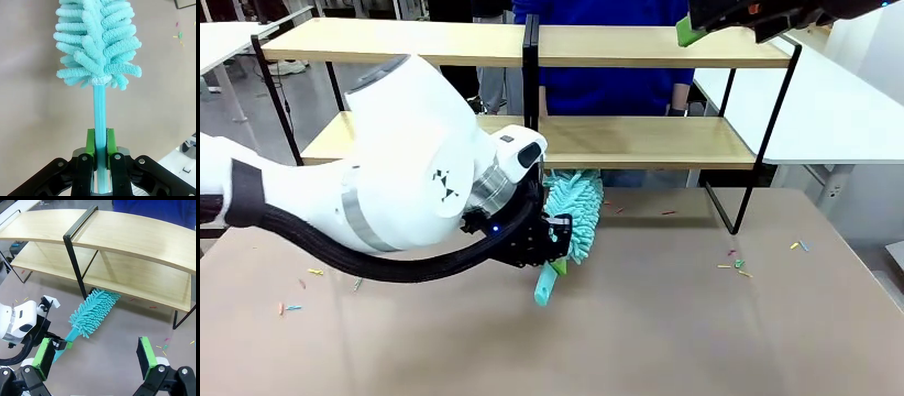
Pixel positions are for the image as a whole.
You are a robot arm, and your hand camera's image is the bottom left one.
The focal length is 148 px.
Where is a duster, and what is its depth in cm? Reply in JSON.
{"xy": [92, 311], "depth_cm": 50.5}
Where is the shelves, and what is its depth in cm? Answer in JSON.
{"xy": [134, 236], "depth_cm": 35.4}
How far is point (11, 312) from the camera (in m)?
0.300
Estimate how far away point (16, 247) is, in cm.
176.9
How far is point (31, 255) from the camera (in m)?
0.651
